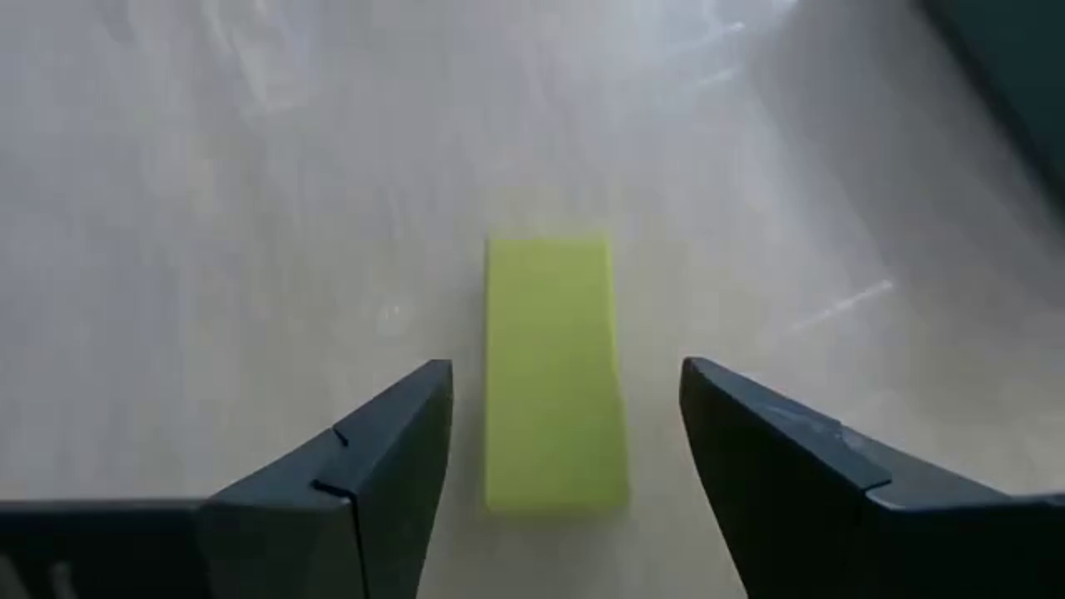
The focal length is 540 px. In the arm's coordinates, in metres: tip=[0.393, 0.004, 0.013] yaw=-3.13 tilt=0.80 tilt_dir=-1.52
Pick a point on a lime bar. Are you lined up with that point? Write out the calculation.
Lime bar: at (553, 370)
Spot straight below the gripper: (579, 403)
Error right in the picture ~ -0.006 m
Error up in the picture ~ 0.007 m
Picture right, in the arm's axes = (cos(yaw), sin(yaw)) = (cos(-3.13), sin(-3.13)) = (-1.000, -0.012)
Picture up, in the arm's axes = (-sin(yaw), cos(yaw)) = (0.012, -1.000)
Move = error right * picture right + error up * picture up = -0.006 * (-1.000, -0.012) + 0.007 * (0.012, -1.000) = (0.006, -0.007) m
New position = tip + move = (0.393, 0.004) + (0.006, -0.007) = (0.399, -0.003) m
Length of the move = sqrt(0.006**2 + (-0.007)**2) = 0.009 m
Lined up (within 0.02 m)? 0.009 < 0.02, so yes
